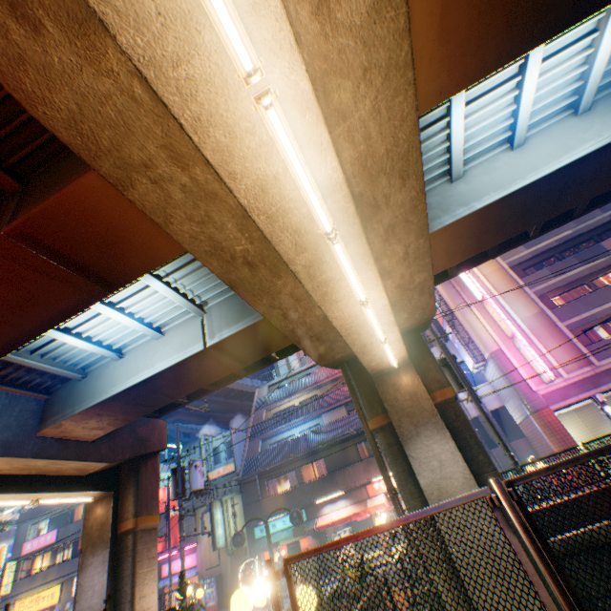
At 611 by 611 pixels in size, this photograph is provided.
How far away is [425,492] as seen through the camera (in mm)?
9266

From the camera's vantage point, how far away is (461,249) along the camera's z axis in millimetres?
9297

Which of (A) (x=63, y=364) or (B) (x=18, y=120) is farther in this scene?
(A) (x=63, y=364)

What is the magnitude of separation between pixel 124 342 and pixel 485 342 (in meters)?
23.5

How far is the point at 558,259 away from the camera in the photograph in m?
24.9

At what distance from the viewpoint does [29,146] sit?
18.5ft

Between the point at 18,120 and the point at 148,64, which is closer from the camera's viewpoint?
the point at 148,64

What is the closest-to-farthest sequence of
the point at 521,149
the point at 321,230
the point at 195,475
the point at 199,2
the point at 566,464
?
the point at 199,2, the point at 566,464, the point at 321,230, the point at 521,149, the point at 195,475

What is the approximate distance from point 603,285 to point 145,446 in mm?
30503

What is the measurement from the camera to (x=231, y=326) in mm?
9516

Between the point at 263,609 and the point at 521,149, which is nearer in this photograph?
the point at 521,149

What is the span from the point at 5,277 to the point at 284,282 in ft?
17.5

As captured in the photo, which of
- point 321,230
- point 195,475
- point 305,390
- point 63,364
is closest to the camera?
point 321,230

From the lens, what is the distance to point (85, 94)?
3.44 m

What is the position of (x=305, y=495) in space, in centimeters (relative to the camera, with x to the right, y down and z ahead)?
(3, 1366, 2202)

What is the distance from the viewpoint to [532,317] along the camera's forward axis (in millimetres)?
22469

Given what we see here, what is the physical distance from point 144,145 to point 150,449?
14.8 m

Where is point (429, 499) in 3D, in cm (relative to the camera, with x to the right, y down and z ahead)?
(370, 582, 915)

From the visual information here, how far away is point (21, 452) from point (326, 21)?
14059 millimetres

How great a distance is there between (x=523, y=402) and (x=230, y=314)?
69.6 feet

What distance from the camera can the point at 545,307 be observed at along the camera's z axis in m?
22.1

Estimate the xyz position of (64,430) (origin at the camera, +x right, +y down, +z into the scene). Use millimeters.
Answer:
(-8735, 4515, 11070)

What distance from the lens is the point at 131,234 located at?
5840mm
